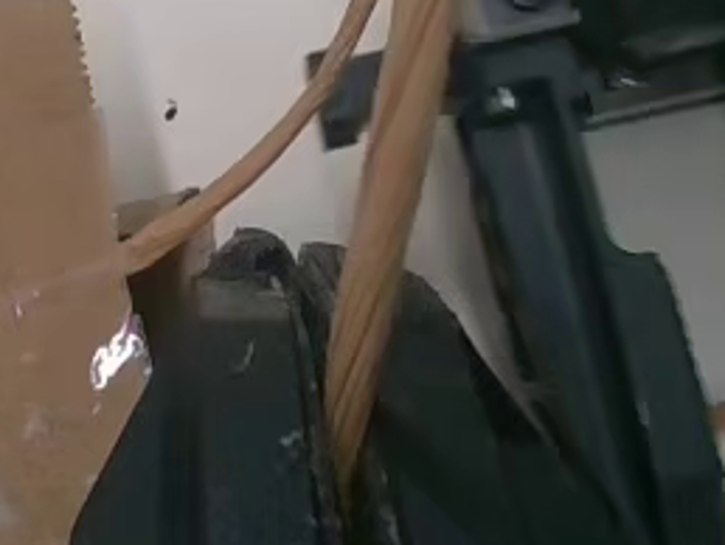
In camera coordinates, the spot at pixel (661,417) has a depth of 121 millimeters.
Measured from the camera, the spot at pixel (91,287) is 121 millimeters away.
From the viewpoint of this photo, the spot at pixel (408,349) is 72 millimeters away.
